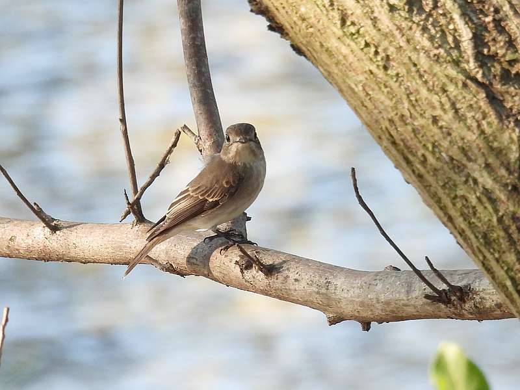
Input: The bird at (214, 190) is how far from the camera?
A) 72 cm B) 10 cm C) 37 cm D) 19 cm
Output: A) 72 cm
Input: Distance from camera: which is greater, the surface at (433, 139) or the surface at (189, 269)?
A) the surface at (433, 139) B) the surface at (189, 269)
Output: B) the surface at (189, 269)
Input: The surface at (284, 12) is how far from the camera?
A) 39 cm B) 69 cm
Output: A) 39 cm
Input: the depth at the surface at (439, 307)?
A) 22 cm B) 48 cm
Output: B) 48 cm
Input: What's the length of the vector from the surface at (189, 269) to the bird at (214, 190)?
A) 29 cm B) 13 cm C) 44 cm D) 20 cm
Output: B) 13 cm
